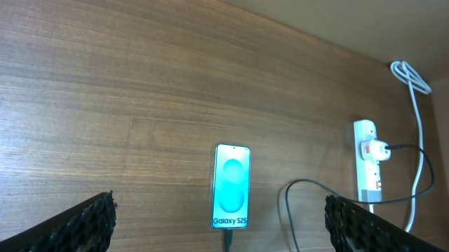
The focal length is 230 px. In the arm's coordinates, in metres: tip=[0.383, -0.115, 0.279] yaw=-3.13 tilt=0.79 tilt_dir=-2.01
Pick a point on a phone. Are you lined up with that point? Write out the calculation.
Phone: at (233, 155)
Spot straight below the gripper: (148, 187)
Offset right in the picture ~ 0.145 m
Offset up in the picture ~ 0.058 m
Picture right, in the arm's axes = (cos(yaw), sin(yaw)) = (cos(-3.13), sin(-3.13)) = (-1.000, -0.012)
Picture up, in the arm's axes = (-sin(yaw), cos(yaw)) = (0.012, -1.000)
Move = offset right * picture right + offset up * picture up = 0.145 * (-1.000, -0.012) + 0.058 * (0.012, -1.000) = (-0.144, -0.060) m
Goal = tip + move = (0.383, -0.115) + (-0.144, -0.060) = (0.239, -0.175) m
Distance to move = sqrt((-0.144)**2 + (-0.060)**2) = 0.156 m
Lined up (within 0.02 m)? 0.156 >= 0.02, so no
